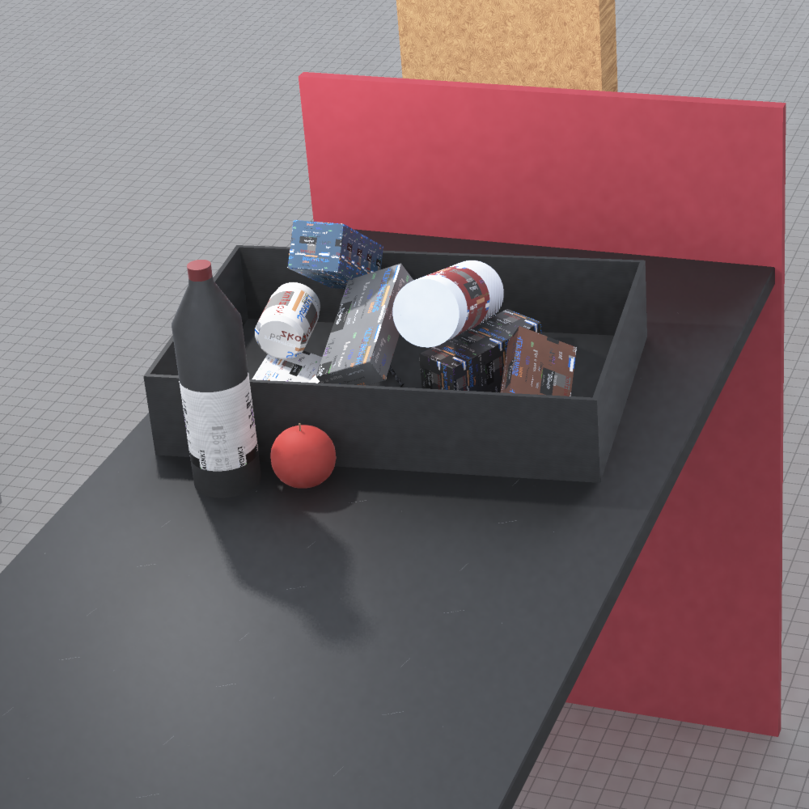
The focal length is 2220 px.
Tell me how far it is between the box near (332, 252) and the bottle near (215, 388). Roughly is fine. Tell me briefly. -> That's roughly 0.3 metres.
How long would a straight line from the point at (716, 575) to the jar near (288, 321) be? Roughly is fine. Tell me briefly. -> I'd say 1.0 metres.
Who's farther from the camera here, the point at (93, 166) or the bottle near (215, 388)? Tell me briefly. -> That would be the point at (93, 166).
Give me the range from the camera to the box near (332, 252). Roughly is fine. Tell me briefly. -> About 3.0 metres.
